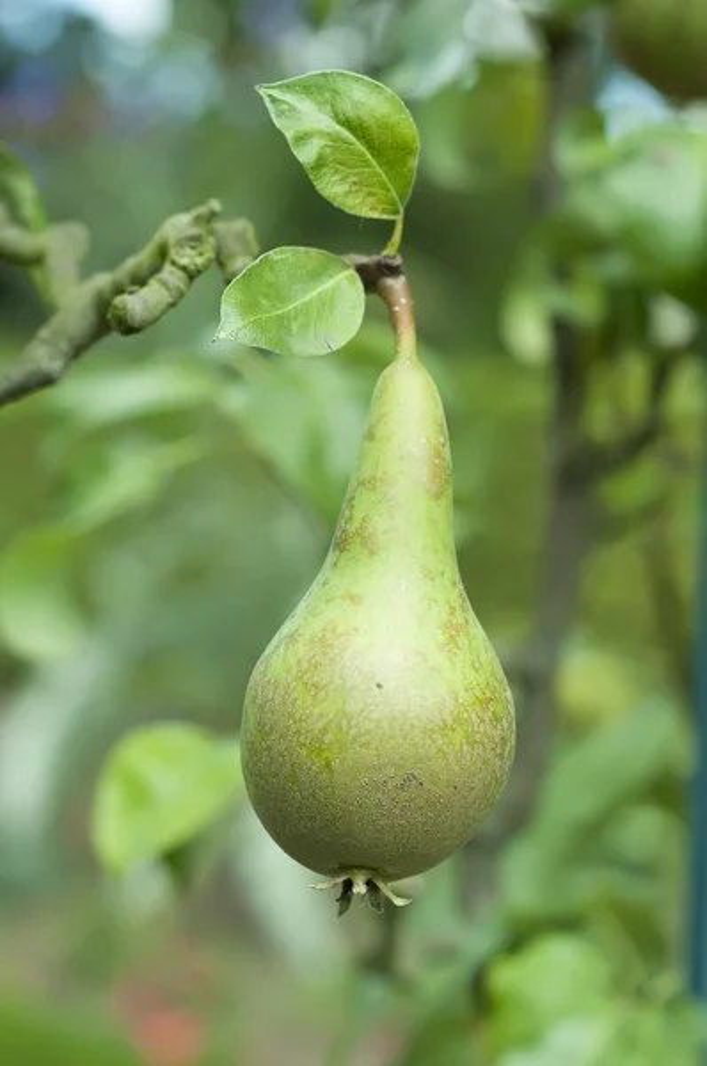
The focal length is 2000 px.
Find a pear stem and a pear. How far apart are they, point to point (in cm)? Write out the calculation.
Pear stem: at (400, 313), depth ≈ 45.6 cm
Pear: at (381, 672), depth ≈ 43.8 cm
Difference across the image ≈ 8.1 cm
Depth difference = 45.6 - 43.8 = 1.8 cm
Straight-line distance = √(difference across the image² + depth difference²) = √(8.1² + 1.8²) = 8.3 cm
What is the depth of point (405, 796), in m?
0.436
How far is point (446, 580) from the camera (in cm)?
46.4
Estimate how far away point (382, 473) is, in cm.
46.6
